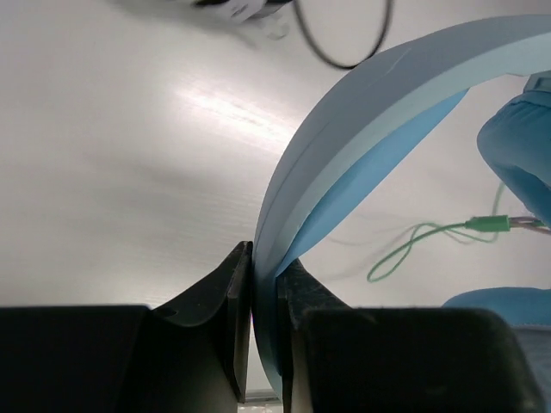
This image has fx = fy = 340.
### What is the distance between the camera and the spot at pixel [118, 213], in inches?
11.1 inches

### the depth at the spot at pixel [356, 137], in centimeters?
8.9 centimeters

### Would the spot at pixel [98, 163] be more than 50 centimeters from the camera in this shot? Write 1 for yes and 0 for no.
0

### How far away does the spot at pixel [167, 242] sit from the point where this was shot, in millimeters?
306 millimeters

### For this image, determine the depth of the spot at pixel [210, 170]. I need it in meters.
0.317 meters

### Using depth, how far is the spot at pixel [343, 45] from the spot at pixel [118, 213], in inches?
11.5 inches

